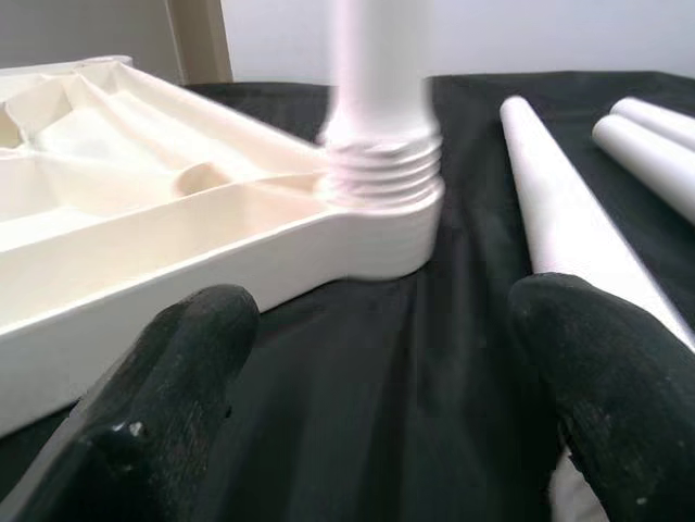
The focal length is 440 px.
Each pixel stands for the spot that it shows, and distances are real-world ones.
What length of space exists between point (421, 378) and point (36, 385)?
0.359 ft

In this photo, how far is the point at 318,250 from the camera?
0.164m

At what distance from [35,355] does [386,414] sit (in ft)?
0.314

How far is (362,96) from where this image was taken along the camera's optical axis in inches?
6.14

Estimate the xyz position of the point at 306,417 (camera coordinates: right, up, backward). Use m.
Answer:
(-0.011, -0.046, -0.122)

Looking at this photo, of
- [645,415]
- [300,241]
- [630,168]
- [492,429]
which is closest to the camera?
[645,415]

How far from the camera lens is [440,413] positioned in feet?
0.399

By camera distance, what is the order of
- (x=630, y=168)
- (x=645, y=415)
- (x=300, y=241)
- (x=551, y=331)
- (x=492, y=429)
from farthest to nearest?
(x=630, y=168) → (x=300, y=241) → (x=492, y=429) → (x=551, y=331) → (x=645, y=415)

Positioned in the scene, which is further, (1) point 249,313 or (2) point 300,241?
(2) point 300,241

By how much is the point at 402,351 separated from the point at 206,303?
0.255 feet

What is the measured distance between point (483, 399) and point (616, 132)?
0.243 metres

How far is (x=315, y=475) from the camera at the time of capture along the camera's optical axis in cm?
10.7

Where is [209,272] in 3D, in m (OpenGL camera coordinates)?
(-0.043, -0.006, -0.137)

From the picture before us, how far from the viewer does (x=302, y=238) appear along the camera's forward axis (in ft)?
0.511

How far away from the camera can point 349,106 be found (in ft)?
0.525

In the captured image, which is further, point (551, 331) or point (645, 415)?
point (551, 331)

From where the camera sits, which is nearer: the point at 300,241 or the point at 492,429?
the point at 492,429

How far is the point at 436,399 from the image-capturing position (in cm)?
12.6

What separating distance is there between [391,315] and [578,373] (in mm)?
90

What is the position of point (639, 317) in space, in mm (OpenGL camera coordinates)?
(48, -11, -72)

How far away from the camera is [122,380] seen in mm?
63

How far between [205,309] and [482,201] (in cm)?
18.2

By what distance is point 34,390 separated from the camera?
0.121 metres
